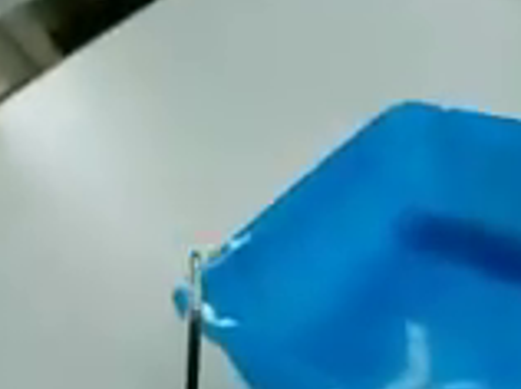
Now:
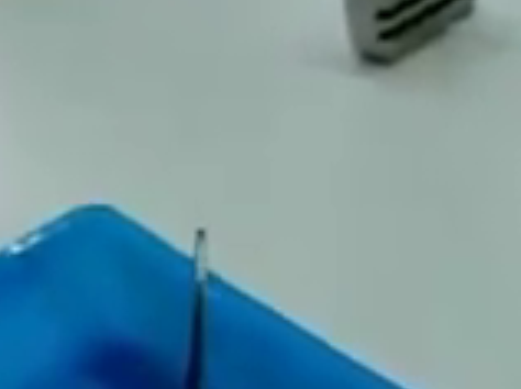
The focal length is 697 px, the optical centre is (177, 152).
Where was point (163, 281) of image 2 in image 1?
[471, 144]
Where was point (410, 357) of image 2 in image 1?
out of view
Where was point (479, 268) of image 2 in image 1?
out of view
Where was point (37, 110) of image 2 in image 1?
[263, 81]
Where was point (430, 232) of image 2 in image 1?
out of view
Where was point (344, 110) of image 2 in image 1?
out of view
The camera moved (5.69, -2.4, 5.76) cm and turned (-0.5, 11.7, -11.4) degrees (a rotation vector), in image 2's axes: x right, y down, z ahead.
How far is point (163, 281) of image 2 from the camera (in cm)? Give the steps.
Same point in image 1: (471, 144)
Lens distortion: too large to triangulate
Depth ≈ 18.5 cm
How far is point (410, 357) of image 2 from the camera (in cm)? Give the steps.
Same point in image 1: out of view, so can't triangulate
Depth ≈ 20.0 cm
